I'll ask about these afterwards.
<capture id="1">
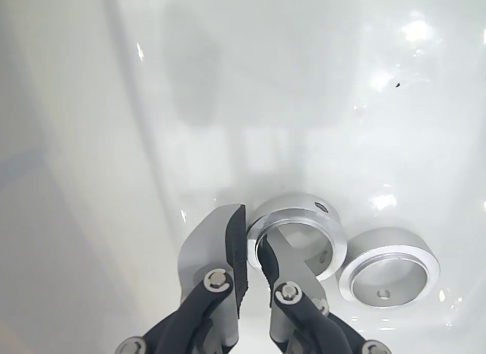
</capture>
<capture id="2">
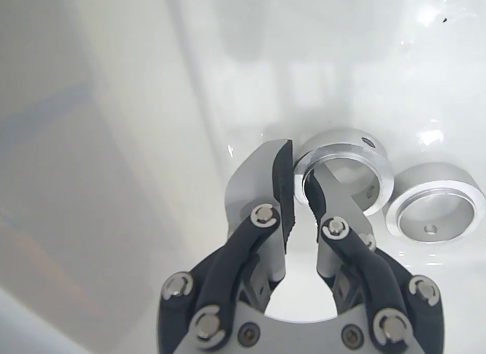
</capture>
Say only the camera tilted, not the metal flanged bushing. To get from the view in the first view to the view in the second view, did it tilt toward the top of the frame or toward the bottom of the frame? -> Toward the bottom of the frame.
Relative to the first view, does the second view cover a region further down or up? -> Down.
